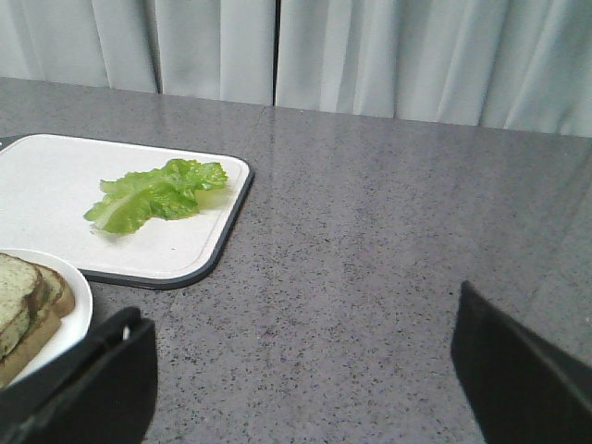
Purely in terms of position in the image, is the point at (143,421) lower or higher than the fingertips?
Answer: Lower
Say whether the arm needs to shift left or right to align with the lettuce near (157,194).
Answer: Left
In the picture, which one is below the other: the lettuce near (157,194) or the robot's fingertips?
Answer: The robot's fingertips
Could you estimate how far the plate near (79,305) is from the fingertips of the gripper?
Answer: 28.9 centimetres
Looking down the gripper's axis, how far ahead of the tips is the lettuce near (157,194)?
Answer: 35.5 centimetres
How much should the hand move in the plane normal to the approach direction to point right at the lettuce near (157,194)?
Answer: 14.8 centimetres to the left, then 8.1 centimetres down
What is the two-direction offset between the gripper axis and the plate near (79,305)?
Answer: 16.7 centimetres to the left, then 11.9 centimetres down
